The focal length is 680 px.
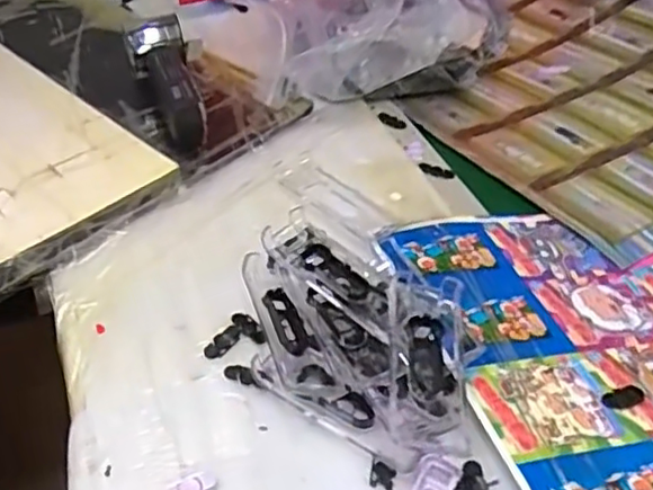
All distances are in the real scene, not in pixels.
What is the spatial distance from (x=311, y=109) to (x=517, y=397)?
0.332 m

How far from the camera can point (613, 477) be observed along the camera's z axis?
397 millimetres

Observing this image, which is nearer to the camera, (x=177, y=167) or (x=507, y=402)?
(x=507, y=402)

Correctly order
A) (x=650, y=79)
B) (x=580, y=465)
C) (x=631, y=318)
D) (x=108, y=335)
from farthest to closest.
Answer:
(x=650, y=79), (x=631, y=318), (x=108, y=335), (x=580, y=465)

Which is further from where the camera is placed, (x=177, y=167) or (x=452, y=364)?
(x=177, y=167)

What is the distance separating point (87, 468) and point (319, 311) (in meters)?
0.170

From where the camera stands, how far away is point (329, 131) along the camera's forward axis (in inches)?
24.59

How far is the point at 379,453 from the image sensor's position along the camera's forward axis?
390 millimetres

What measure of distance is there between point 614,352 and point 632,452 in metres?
0.081

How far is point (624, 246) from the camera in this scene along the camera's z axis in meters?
0.570

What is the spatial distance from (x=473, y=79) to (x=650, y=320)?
0.357 meters

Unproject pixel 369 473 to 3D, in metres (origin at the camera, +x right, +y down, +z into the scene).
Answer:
(0.022, 0.125, 0.384)

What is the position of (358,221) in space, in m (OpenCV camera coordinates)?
(0.022, -0.018, 0.531)

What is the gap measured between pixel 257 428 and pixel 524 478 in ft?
0.478

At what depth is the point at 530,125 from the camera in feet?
2.277

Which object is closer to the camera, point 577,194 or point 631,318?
point 631,318

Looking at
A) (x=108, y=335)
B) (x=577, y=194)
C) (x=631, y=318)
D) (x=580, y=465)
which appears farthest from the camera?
(x=577, y=194)

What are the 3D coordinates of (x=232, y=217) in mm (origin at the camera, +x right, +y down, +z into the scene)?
(-74, -21, 522)

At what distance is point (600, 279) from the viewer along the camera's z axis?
538mm

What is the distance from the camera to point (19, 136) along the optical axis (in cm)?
56.5

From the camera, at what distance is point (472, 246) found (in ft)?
1.741

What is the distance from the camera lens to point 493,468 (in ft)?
1.287

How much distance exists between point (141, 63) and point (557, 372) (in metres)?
0.443
